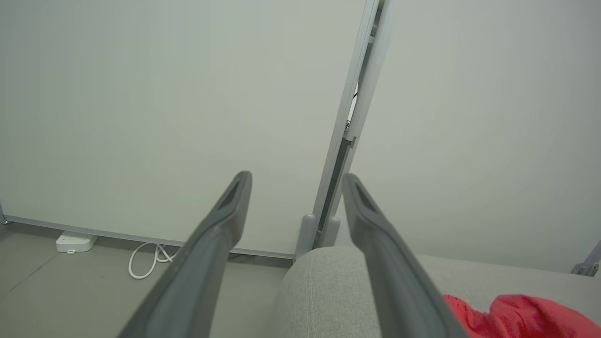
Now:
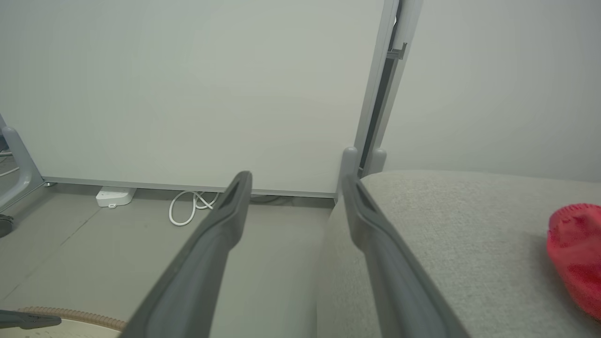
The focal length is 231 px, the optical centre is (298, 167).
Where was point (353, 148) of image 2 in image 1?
[311, 215]
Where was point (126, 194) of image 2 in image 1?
[87, 241]
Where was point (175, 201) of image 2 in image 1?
[137, 251]
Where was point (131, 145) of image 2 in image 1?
[104, 195]
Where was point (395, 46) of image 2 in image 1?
[347, 137]
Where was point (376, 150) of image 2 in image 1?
[331, 218]
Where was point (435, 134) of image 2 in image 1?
[381, 208]
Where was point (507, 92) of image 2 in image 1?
[437, 178]
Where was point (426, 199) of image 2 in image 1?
[350, 278]
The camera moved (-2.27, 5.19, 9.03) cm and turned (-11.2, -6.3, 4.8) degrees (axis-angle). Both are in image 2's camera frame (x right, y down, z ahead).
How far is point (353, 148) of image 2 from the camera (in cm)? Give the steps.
In image 1: (311, 215)
Lens distortion: small
Corrected for the turn = (311, 215) rotated by (11.2, 6.3, -4.8) degrees = (338, 167)
Disparity in y = 167 - 148 = 19 px
Pixels from centre = 167 - 167 = 0 px
Depth = (focal length × move down - pixels from centre × move ahead) / disparity = (231 × 5.19 - 0 × 9.03) / 19 = (1198.89 - 0) / 19 = 1198.89 / 19 = 63.1 cm
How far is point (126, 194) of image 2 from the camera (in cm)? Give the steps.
In image 1: (87, 241)
Lens distortion: too large to triangulate
Depth by eye ≈ 71.8 cm
